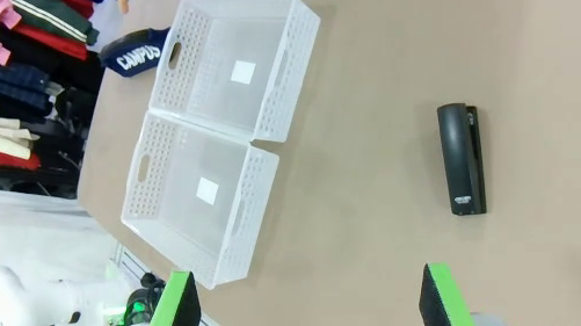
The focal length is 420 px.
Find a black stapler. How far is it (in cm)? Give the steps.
Location: (458, 117)
Endpoints: (456, 103), (468, 214)
Apparent span = sqrt((468 - 456)^2 + (214 - 103)^2) = 112 px
Actual span: about 11.3 cm
Depth = focal length * actual span / apparent span = 420 * 11.3 / 112 = 42.4 cm
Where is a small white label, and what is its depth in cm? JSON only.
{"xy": [245, 69], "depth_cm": 68.6}
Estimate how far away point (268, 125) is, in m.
0.571
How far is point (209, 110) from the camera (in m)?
0.726
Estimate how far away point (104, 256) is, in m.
2.134
